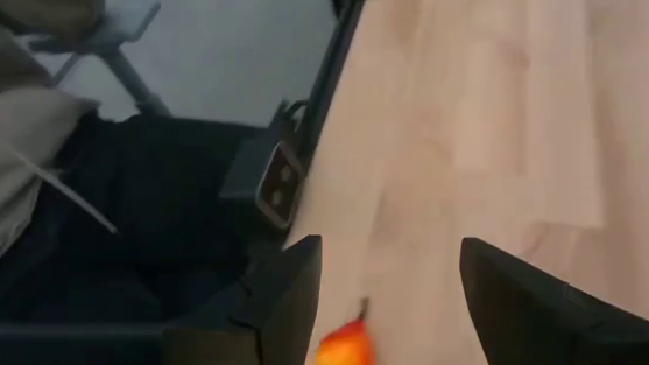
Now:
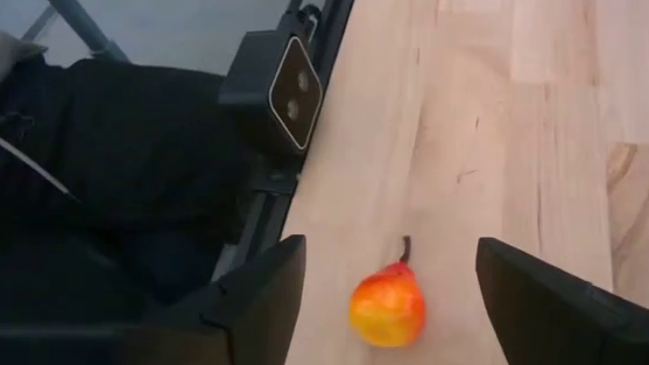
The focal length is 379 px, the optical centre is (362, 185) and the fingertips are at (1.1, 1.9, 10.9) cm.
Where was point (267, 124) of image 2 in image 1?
[257, 212]
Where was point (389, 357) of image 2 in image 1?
out of view
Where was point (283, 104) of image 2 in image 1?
[269, 194]
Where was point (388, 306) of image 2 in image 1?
[343, 357]
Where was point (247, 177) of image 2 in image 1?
[245, 243]
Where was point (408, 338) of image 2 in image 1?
out of view
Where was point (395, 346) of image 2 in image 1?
out of view
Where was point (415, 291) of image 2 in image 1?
[364, 345]
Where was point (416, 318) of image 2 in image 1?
out of view
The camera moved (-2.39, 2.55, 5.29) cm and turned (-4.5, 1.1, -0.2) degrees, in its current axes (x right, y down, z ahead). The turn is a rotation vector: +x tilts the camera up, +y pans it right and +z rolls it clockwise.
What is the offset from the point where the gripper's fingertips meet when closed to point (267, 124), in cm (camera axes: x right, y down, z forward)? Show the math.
Match in image 1: (257, 212)
Lens distortion: small
With the camera's turn undone = (257, 212) rotated by (4.5, -1.1, 0.2) degrees = (249, 182)
Disparity in y = 182 - 124 = 58 px
Pixels from centre = 182 - 185 = -3 px
Depth = (focal length × move down - pixels from centre × move ahead) / disparity = (379 × 2.55 - (-3) × 5.29) / 58 = (966.45 - (-15.87)) / 58 = 982.32 / 58 = 16.9 cm
Right of the camera = (x - centre x) × depth / focal length = (267 - 362) × 16.9 / 379 = -4.2 cm
Down from the camera = (y - centre y) × depth / focal length = (124 - 185) × 16.9 / 379 = -2.7 cm
Offset = (right, down, depth) - fingertips = (-4.2, -2.7, 16.9) - (1.1, 1.9, 10.9) = (-5.3, -4.6, 6.0) cm
If I closed now, would that point be between the fingertips? no
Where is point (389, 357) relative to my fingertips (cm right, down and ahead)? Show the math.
Match in image 1: out of view, so can't triangulate
Depth by eye ≈ 15.7 cm
Right of the camera = (x - centre x) × depth / focal length = (389 - 362) × 15.7 / 379 = 1.1 cm
Down from the camera = (y - centre y) × depth / focal length = (357 - 185) × 15.7 / 379 = 7.1 cm
Offset = (right, down, depth) - fingertips = (1.1, 7.1, 15.7) - (1.1, 1.9, 10.9) = (0.0, 5.2, 4.8) cm
If I closed now, would that point be between the fingertips? no
